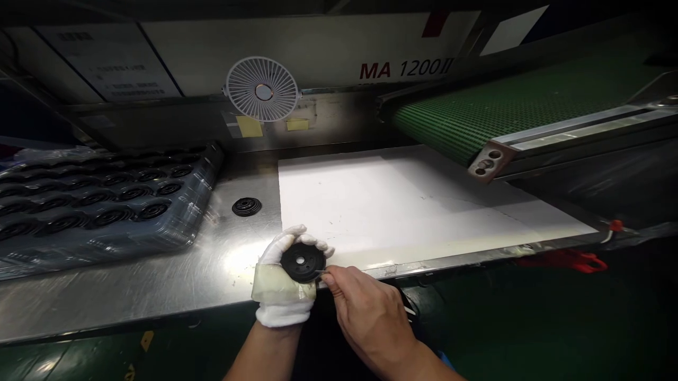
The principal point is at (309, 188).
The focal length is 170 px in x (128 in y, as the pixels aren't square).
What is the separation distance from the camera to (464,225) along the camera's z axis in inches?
12.65

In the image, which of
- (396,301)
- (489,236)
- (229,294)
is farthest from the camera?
(489,236)

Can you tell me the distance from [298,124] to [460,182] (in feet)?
1.700

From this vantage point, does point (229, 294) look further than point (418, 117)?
No

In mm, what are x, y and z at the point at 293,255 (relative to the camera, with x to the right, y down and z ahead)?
(-23, 127, 236)

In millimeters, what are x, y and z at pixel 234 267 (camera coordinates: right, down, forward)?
(-126, 175, 276)

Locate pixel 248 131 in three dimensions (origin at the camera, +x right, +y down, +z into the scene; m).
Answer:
(-0.206, -0.248, 0.551)

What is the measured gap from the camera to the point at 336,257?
0.916 ft

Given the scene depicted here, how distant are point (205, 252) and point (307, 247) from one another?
7.77 inches

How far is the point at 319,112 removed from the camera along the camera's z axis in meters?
0.536

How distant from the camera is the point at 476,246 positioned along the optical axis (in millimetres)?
288

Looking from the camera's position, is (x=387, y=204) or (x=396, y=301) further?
(x=387, y=204)

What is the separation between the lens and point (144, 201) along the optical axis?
0.332 meters

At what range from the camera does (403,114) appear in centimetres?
35.7

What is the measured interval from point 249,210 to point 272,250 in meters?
0.184

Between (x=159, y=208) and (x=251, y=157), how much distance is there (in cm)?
52.1

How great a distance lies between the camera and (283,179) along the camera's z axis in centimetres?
47.3

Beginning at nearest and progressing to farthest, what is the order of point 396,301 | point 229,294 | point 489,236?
point 396,301 → point 229,294 → point 489,236

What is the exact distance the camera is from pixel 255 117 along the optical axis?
397mm

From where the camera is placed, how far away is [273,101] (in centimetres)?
39.4

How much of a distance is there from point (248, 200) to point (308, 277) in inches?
9.55

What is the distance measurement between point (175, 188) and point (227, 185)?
121mm
